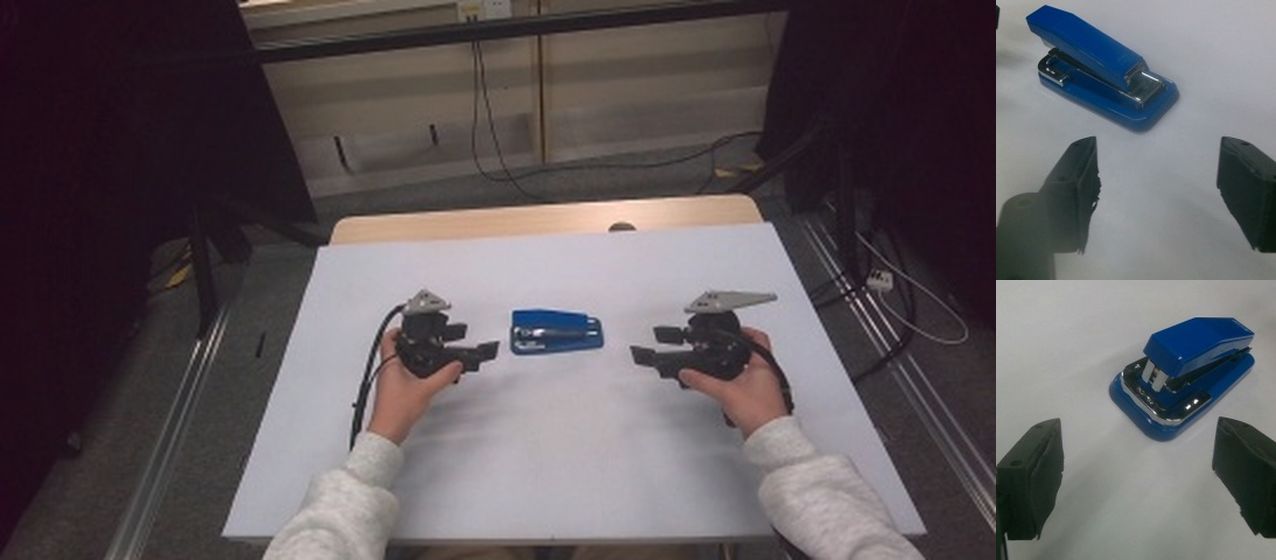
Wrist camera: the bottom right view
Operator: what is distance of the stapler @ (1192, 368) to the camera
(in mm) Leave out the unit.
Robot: 147
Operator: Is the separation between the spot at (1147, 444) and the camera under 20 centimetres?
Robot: Yes
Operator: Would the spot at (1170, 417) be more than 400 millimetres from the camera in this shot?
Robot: No
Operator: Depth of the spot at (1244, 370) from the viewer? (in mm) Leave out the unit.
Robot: 216
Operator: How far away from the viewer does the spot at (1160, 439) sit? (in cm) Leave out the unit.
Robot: 16.3
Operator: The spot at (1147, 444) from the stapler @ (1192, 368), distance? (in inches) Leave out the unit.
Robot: 2.1
